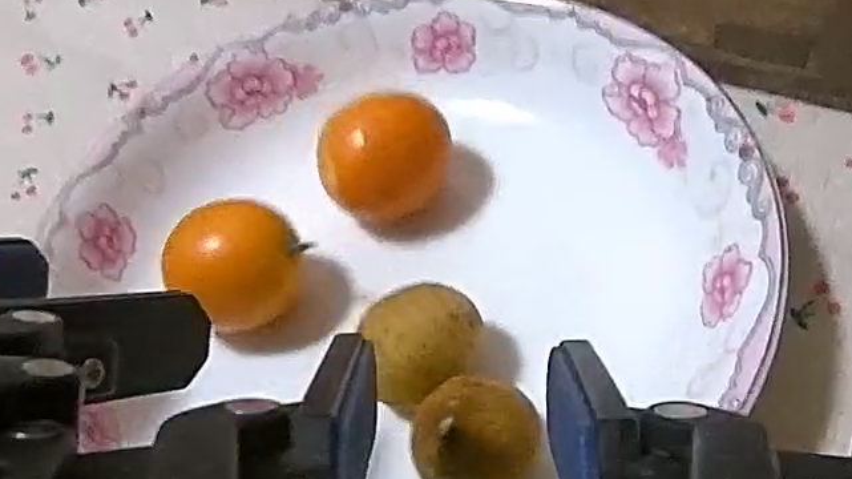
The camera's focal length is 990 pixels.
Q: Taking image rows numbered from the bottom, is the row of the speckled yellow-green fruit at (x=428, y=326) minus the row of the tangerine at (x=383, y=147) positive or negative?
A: Negative.
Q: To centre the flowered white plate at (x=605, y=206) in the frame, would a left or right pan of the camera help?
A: Right.
